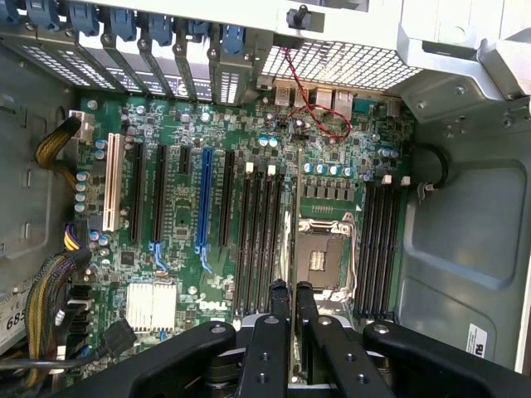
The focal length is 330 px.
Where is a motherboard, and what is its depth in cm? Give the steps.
Position in the image: (194, 191)
Edges: (73, 224), (401, 228)
Size in pixels = sqrt((401 - 73)^2 + (228 - 224)^2) = 328 px
Actual size ≈ 30.8 cm
Distance from the camera = focal length * actual size / size in pixels = 330 * 30.8 / 328 = 31.0 cm
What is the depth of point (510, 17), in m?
0.196
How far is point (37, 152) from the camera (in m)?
0.225
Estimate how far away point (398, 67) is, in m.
0.230
